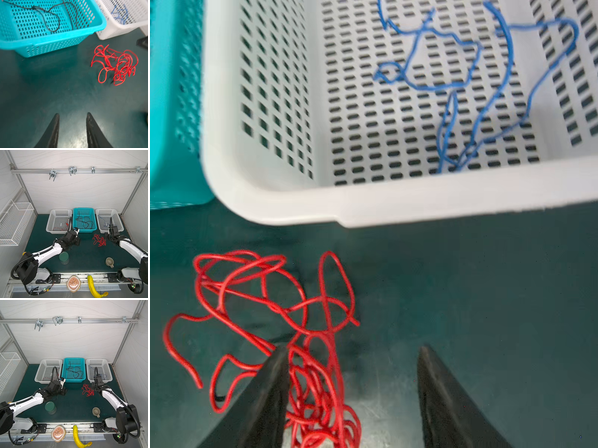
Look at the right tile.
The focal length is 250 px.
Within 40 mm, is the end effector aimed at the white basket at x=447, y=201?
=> No.
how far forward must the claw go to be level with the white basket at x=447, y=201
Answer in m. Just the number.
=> 0.032
